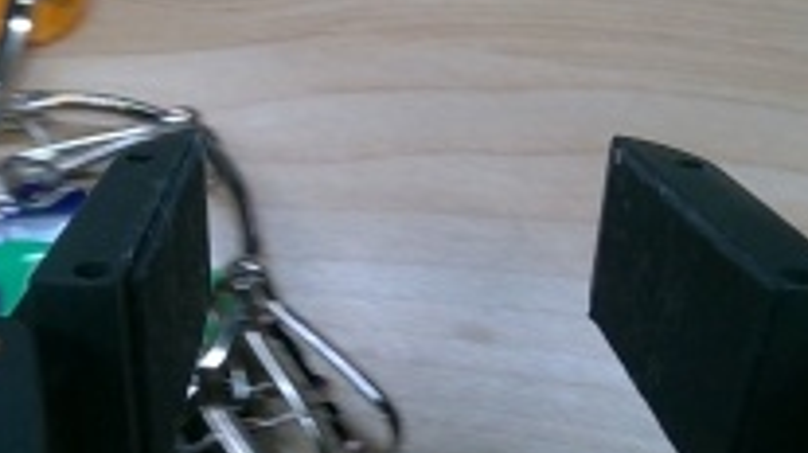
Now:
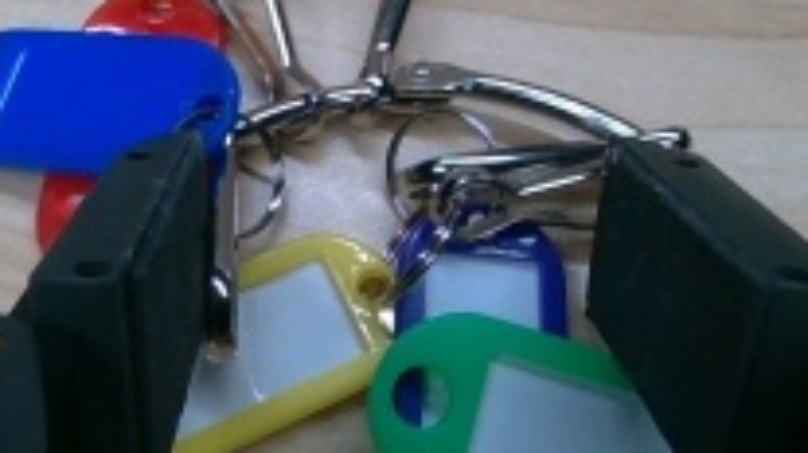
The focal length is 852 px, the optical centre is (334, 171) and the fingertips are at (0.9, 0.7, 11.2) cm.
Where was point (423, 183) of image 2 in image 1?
[3, 174]
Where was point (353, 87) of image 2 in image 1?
out of view
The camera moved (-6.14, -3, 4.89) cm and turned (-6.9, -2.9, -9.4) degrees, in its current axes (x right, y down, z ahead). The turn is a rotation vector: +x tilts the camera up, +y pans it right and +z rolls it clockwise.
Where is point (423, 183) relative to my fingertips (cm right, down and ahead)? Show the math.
Same point in image 1: (3, 174)
Lens distortion: small
Without the rotation = (3, 174) rotated by (6.9, 2.9, 9.4) degrees = (61, 22)
Shift in x = 61 - 423 = -362 px
Pixels from centre = 61 - 334 = -273 px
Depth = (focal length * move right - pixels from centre * move ahead) / shift = (852 * (-6.14) - (-273) * 4.89) / (-362) = (-5231.28 - (-1334.97)) / (-362) = -3896.31 / (-362) = 10.8 cm
Right of the camera = (x - centre x) * depth / focal length = (423 - 334) * 10.8 / 852 = 1.1 cm
Down from the camera = (y - centre y) * depth / focal length = (183 - 171) * 10.8 / 852 = 0.2 cm
Offset = (right, down, depth) - fingertips = (1.1, 0.2, 10.8) - (0.9, 0.7, 11.2) = (0.2, -0.5, -0.4) cm
If I closed now, would that point be between the fingertips? yes
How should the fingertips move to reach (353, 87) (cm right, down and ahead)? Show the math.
Same point in image 1: out of view, so can't triangulate
Depth by eye: about 11.8 cm
Right of the camera = (x - centre x) * depth / focal length = (353 - 334) * 11.8 / 852 = 0.3 cm
Down from the camera = (y - centre y) * depth / focal length = (87 - 171) * 11.8 / 852 = -1.2 cm
Offset = (right, down, depth) - fingertips = (0.3, -1.2, 11.8) - (0.9, 0.7, 11.2) = (-0.6, -1.9, 0.6) cm
If I closed now, would that point be between the fingertips? maybe
